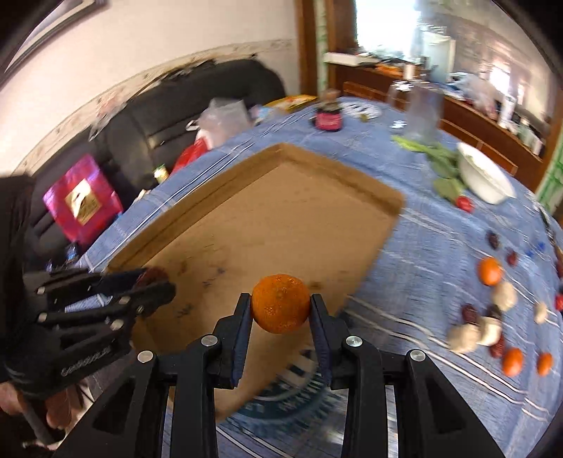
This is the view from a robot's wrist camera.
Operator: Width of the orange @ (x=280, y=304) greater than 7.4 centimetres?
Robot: Nope.
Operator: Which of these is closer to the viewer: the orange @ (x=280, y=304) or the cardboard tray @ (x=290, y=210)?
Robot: The orange.
